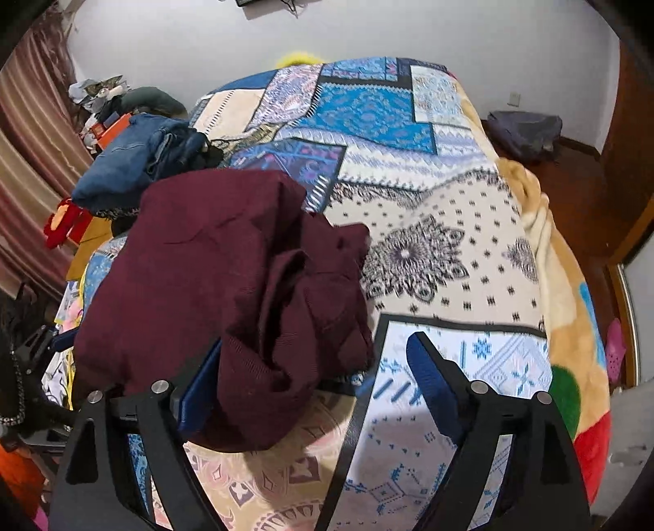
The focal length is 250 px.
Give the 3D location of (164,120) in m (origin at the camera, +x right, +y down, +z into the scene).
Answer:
(-0.321, -0.314, 0.382)

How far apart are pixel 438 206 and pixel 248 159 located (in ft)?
0.933

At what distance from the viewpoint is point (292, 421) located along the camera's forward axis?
10.4cm

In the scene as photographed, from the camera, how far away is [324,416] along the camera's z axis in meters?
0.124

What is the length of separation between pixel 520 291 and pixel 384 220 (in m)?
0.164

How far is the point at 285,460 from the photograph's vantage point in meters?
0.112

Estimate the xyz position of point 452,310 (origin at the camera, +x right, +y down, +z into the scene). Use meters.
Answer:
(0.089, 0.026, 0.150)

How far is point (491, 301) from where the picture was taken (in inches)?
5.67

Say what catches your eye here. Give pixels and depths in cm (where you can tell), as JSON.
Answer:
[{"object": "striped curtain", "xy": [24, 172]}, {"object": "garment", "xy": [229, 281]}, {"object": "patchwork bed cover", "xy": [429, 253], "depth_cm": 19.0}]

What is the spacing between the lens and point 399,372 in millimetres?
130

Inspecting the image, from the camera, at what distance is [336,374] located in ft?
0.433

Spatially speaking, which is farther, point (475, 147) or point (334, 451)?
point (475, 147)

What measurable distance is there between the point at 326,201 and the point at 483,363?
0.249 meters

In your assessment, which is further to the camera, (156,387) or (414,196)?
(414,196)

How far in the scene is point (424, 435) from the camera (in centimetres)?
10.3

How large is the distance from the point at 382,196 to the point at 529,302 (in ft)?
0.703

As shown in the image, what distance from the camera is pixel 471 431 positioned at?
0.049m

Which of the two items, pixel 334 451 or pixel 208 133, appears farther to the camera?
pixel 208 133
